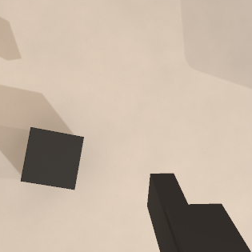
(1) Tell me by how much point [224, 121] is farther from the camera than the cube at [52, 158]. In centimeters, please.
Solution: 7.2 cm.
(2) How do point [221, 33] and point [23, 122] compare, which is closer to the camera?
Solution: Point [23, 122].
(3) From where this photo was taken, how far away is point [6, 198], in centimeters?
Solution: 21.6 cm.
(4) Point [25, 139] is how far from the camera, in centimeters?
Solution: 22.3 cm.
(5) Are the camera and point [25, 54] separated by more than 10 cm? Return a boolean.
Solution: True
